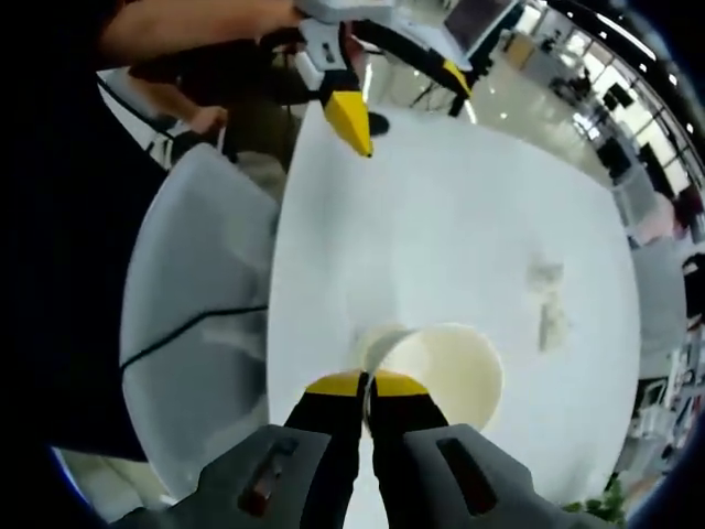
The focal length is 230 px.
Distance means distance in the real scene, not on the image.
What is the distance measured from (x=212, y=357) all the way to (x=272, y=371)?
0.084 metres

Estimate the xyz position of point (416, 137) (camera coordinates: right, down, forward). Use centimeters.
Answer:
(10.6, -26.3, 40.8)

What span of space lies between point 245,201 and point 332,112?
0.198 m

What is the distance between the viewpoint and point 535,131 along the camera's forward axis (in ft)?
5.699

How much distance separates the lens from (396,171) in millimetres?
376

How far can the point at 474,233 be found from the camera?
1.177ft

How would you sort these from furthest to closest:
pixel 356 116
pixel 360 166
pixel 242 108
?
pixel 242 108, pixel 360 166, pixel 356 116

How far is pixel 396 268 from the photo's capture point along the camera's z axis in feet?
1.073

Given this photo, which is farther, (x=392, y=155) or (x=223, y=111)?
(x=223, y=111)

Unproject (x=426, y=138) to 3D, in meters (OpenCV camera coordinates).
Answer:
(0.128, -0.264, 0.411)

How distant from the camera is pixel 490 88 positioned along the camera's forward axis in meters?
1.876

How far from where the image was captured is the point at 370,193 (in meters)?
0.357

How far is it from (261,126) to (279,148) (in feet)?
0.354

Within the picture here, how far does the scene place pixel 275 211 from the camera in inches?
13.54

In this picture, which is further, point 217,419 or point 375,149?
point 375,149

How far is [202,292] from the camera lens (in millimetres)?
227

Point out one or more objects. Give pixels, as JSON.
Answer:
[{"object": "held cup", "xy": [452, 369]}]

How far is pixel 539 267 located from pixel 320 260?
401mm
